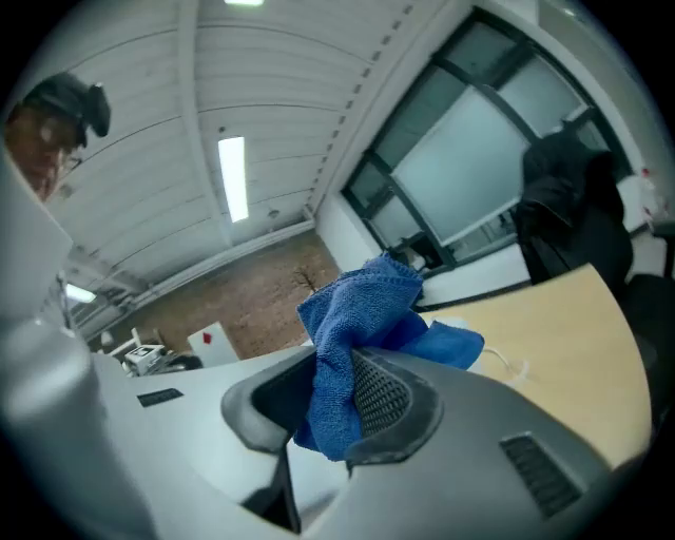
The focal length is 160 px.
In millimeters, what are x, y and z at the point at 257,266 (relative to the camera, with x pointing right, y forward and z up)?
(-1544, 3097, 42)

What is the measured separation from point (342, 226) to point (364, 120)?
184.7cm

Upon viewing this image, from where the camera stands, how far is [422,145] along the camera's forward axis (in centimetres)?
165.6

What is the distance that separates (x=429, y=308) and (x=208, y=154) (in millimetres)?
3522

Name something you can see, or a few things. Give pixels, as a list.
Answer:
- cloth [353,315]

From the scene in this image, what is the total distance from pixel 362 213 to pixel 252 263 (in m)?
2.400

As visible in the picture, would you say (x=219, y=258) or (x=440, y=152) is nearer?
(x=440, y=152)

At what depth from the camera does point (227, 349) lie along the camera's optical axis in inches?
75.28

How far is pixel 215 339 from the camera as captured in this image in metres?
1.897

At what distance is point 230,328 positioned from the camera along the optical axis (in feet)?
8.276

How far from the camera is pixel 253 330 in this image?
8.775 feet

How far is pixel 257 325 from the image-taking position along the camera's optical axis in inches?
107.82

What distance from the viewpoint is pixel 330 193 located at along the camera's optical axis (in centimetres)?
295.3

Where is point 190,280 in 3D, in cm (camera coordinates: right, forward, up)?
(-257.7, 231.7, -21.1)

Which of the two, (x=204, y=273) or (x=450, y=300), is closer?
(x=450, y=300)

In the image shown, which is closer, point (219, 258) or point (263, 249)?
point (219, 258)

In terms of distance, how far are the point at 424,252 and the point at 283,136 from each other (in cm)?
264.3

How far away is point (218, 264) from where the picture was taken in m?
2.618
